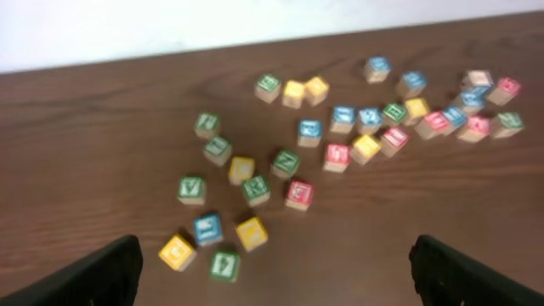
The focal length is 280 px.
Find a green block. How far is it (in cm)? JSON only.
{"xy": [224, 264], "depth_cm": 33.8}
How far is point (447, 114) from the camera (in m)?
0.445
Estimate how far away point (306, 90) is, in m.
0.470
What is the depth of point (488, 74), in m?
0.485
